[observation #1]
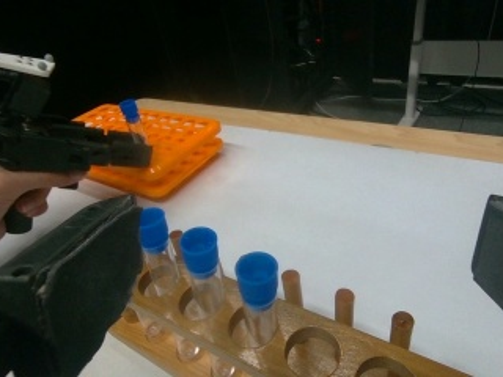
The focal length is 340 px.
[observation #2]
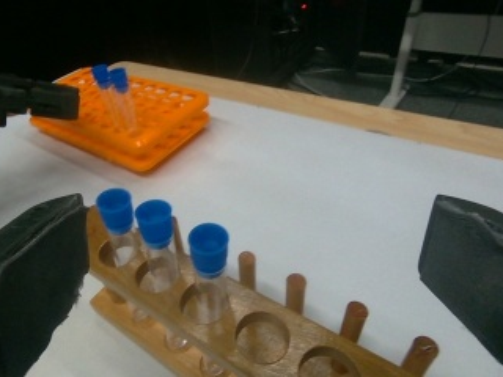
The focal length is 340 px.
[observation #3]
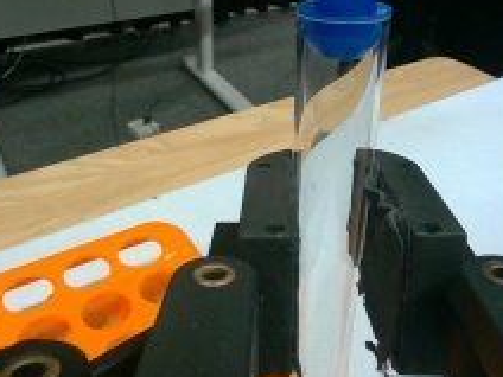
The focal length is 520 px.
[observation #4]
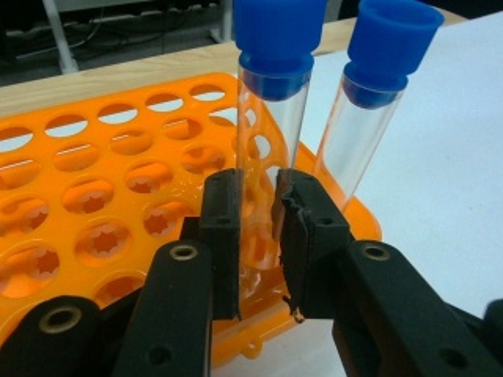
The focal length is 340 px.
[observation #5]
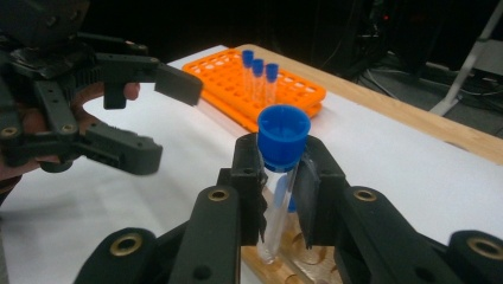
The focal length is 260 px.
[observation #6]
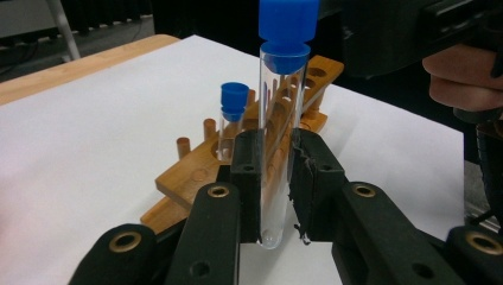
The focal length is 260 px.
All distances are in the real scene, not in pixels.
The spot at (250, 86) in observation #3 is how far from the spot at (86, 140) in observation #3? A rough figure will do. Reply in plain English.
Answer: The segment joining the spot at (86, 140) in observation #3 and the spot at (250, 86) in observation #3 has a length of 61 cm.
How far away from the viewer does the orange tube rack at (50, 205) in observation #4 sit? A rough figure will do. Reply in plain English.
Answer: The range from the camera to the orange tube rack at (50, 205) in observation #4 is 11 cm.
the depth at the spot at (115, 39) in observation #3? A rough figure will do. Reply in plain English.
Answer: The distance between the lens and the spot at (115, 39) in observation #3 is 211 cm.
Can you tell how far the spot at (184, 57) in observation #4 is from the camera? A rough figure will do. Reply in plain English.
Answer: Along the camera's viewing axis, the spot at (184, 57) in observation #4 is 34 cm out.
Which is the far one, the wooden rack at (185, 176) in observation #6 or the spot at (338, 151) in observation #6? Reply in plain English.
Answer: Checking the wooden rack at (185, 176) in observation #6 against the spot at (338, 151) in observation #6, the farther from the camera turns out to be the spot at (338, 151) in observation #6.
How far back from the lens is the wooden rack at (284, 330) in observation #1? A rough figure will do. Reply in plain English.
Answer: The wooden rack at (284, 330) in observation #1 is at a depth of 15 cm.
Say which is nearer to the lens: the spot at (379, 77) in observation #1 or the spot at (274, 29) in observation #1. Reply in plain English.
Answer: The spot at (379, 77) in observation #1 and the spot at (274, 29) in observation #1 differ in depth, and the closer of them is the spot at (274, 29) in observation #1.
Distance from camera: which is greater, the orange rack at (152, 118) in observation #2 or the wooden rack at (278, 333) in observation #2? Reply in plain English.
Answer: Out of the orange rack at (152, 118) in observation #2 and the wooden rack at (278, 333) in observation #2, the one further from the camera is the orange rack.
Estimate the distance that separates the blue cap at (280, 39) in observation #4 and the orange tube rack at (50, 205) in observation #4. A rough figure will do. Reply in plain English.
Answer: The 3D distance between the blue cap at (280, 39) in observation #4 and the orange tube rack at (50, 205) in observation #4 comes to 10 cm.
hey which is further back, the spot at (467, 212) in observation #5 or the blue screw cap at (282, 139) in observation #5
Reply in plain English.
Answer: Out of the spot at (467, 212) in observation #5 and the blue screw cap at (282, 139) in observation #5, the one further from the camera is the spot at (467, 212) in observation #5.
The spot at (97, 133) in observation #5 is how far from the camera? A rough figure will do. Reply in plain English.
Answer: The spot at (97, 133) in observation #5 appears at a camera distance of 14 cm.
